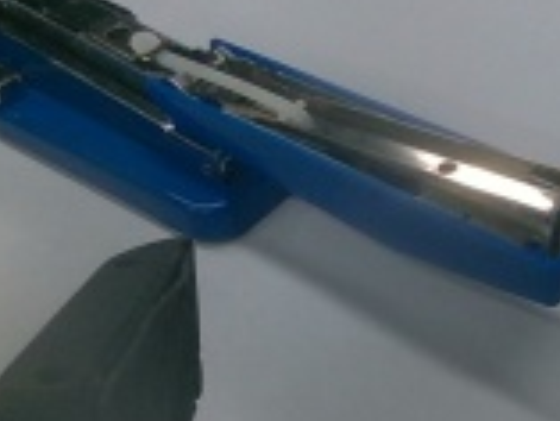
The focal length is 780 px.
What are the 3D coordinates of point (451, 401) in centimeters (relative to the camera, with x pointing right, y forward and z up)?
(3.5, 15.6, -3.9)

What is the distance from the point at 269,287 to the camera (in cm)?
18.5

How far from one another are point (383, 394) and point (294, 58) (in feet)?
0.430

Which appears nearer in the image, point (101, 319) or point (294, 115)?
point (101, 319)

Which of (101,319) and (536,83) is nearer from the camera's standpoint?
(101,319)

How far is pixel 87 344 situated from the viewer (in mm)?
77

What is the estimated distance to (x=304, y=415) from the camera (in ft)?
0.519

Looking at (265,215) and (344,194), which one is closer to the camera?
(344,194)

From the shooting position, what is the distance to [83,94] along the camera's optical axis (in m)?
0.223

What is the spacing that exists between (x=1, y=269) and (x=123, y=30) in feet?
0.233

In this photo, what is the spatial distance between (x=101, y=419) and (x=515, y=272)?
0.310 feet

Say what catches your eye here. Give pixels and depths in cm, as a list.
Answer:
- stapler (258, 133): 17.8 cm

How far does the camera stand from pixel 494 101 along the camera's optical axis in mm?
227

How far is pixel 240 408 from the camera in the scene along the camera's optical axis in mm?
161

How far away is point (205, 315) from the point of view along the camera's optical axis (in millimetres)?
181

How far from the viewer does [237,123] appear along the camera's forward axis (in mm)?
181

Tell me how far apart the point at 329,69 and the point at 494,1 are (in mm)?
69

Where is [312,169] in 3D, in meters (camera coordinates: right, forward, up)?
(0.007, 0.171, 0.009)
